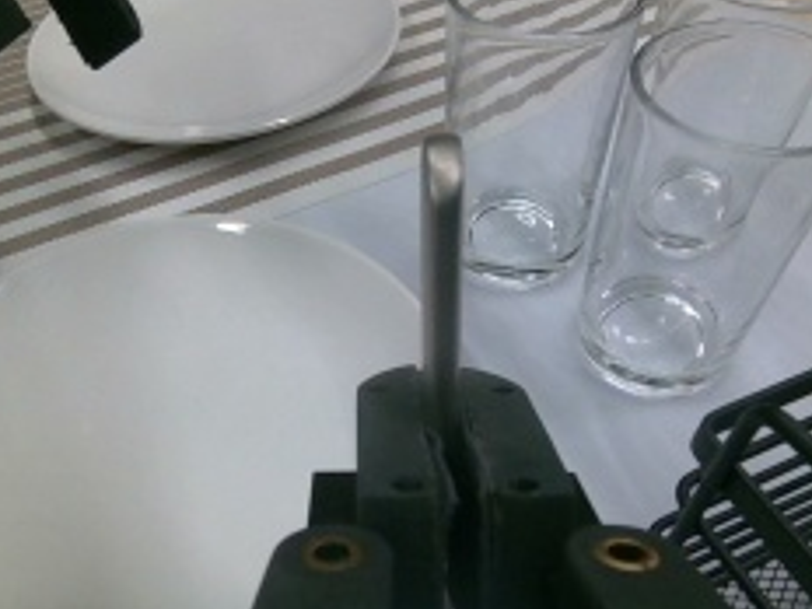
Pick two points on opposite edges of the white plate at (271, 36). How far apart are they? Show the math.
Real size: about 19.4 cm
Opposite edges: (29, 54), (390, 54)
Apparent size = 390 - 29 = 361 px
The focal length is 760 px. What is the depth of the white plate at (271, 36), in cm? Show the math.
Distance from the camera = focal length * real size / apparent size = 760 * 19.4 / 361 = 40.8 cm
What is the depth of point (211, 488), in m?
0.25
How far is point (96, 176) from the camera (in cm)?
36.6
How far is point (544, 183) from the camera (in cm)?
26.6
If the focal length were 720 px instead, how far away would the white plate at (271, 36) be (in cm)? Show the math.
Distance from the camera = focal length * real size / apparent size = 720 * 19.4 / 361 = 38.7 cm
